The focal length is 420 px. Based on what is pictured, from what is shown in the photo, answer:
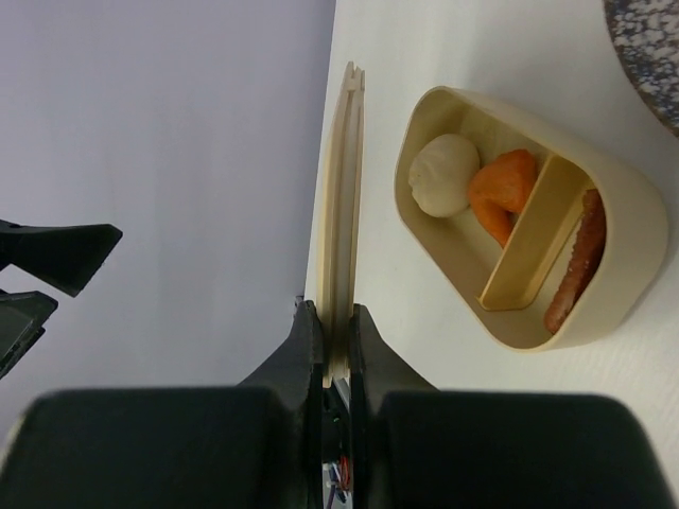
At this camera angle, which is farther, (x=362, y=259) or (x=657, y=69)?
(x=362, y=259)

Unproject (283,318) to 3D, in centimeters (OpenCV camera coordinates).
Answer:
(-11.8, 11.7, 81.7)

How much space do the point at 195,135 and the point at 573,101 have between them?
54.8 centimetres

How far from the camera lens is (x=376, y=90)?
460mm

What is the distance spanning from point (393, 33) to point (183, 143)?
1.200ft

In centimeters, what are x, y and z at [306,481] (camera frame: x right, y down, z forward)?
(-0.6, 3.7, 6.8)

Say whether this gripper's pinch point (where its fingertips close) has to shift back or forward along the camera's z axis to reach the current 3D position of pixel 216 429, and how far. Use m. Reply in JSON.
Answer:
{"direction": "back", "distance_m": 0.115}

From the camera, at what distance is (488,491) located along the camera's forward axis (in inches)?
1.15

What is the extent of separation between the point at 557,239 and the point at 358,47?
39.3cm

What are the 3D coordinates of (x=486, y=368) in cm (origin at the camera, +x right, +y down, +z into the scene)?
(10.1, 7.7, 29.2)

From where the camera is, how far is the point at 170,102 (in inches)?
23.72

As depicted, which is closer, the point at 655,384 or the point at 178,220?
the point at 655,384

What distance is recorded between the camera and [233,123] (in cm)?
64.2

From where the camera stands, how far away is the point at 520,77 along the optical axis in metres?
0.261

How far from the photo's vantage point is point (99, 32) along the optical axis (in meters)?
0.542

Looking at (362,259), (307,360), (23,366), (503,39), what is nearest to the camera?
(307,360)

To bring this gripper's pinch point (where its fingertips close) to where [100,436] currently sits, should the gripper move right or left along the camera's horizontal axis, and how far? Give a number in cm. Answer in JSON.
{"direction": "left", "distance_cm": 1.7}

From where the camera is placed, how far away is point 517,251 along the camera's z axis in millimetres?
226

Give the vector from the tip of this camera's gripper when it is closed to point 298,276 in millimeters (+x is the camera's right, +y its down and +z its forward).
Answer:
(-83, 13, 638)

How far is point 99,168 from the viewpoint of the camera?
1.991 feet

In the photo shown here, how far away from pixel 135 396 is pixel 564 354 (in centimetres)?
24.6

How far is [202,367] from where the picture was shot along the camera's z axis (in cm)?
80.5

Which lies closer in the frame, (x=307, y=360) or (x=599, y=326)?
(x=307, y=360)

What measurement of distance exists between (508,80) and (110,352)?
2.466 feet

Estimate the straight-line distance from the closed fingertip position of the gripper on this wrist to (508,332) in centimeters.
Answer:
12.2

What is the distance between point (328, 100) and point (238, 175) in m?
0.188

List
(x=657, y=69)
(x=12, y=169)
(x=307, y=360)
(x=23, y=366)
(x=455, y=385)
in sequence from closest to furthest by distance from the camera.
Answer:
(x=307, y=360), (x=657, y=69), (x=455, y=385), (x=12, y=169), (x=23, y=366)
